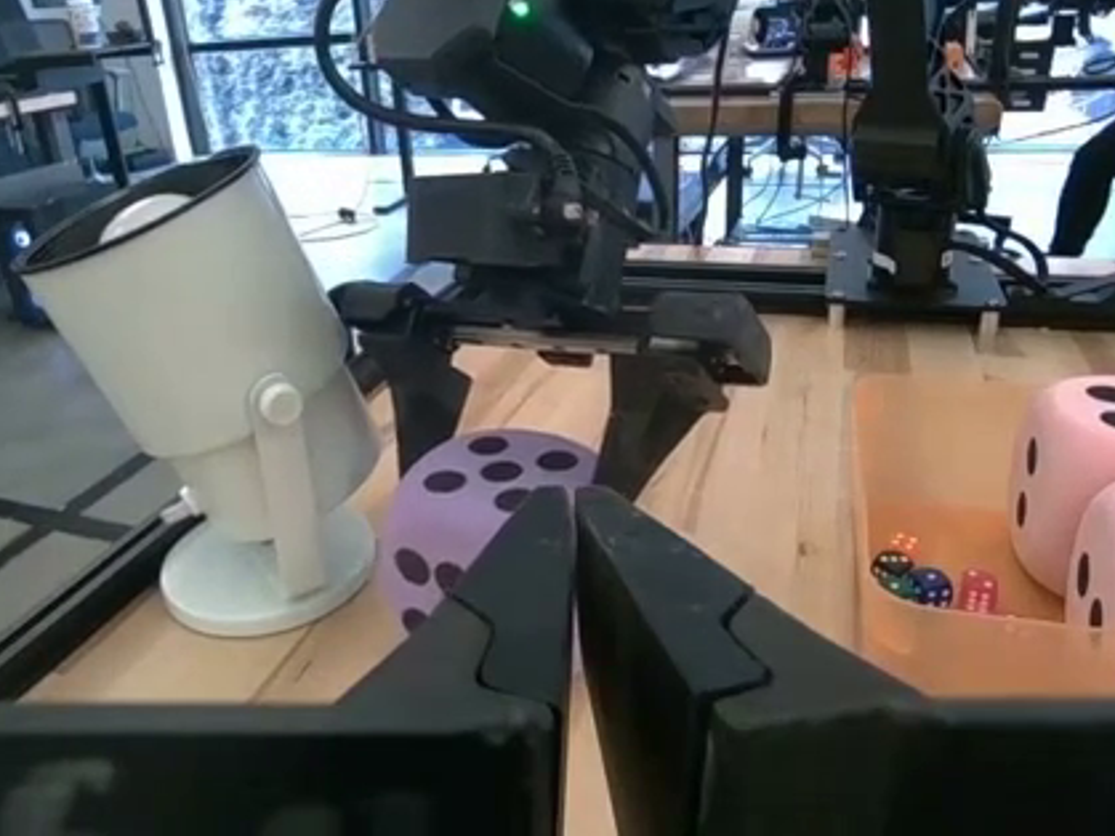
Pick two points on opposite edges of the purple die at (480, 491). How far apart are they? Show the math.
Physical size ~ 8.6 cm
Endpoints: (379, 575), (550, 434)
Apparent size = sqrt((550 - 379)**2 + (575 - 434)**2) = 222 px
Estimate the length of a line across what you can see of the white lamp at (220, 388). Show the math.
Physical size ~ 21.0 cm
Endpoints: (132, 189), (321, 615)
Apparent size = sqrt((321 - 132)**2 + (615 - 189)**2) = 466 px
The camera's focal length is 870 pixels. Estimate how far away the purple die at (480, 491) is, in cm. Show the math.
Distance = focal length * physical size / apparent size = 870 * 8.6 / 222 = 33.7 cm
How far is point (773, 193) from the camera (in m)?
3.19
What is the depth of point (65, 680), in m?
0.37
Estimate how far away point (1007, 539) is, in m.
0.41
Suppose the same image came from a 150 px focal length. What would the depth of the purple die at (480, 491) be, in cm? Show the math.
Distance = focal length * physical size / apparent size = 150 * 8.6 / 222 = 5.8 cm
